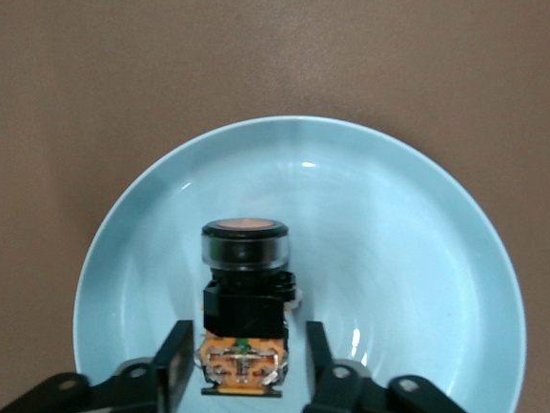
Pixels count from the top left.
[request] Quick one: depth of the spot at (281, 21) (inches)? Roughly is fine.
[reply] The depth is 6 inches.
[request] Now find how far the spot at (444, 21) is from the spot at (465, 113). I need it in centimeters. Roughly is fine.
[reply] About 4 centimeters apart.
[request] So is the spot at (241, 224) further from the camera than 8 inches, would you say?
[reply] Nope.
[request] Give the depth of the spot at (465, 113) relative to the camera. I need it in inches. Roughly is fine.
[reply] That's 6 inches.
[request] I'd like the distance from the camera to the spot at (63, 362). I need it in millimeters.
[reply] 178 millimeters.
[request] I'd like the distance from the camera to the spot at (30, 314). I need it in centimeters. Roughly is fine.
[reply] The depth is 18 centimeters.
